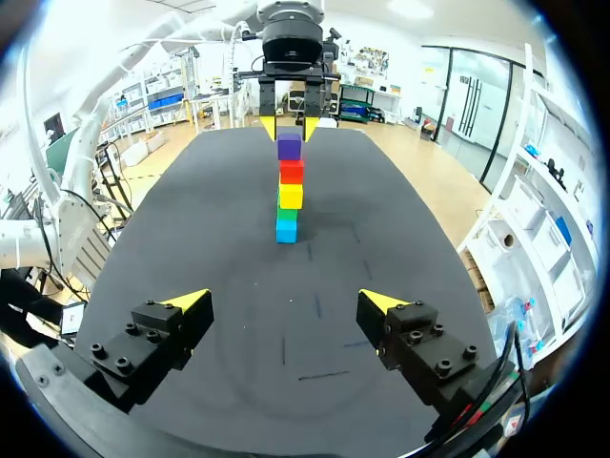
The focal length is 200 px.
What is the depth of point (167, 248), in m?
0.294
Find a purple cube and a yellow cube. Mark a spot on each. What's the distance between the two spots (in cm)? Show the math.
Purple cube: pixel (289, 142), depth ≈ 24.5 cm
Yellow cube: pixel (291, 193), depth ≈ 26.6 cm
Difference in the image plane ≈ 6.4 cm
Depth difference = 26.6 - 24.5 = 2.1 cm
Total distance = √(difference in the image plane² + depth difference²) = √(6.4² + 2.1²) = 6.7 cm
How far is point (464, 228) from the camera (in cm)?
148.3
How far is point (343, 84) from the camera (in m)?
3.529
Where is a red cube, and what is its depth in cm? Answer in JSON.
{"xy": [291, 169], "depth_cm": 25.9}
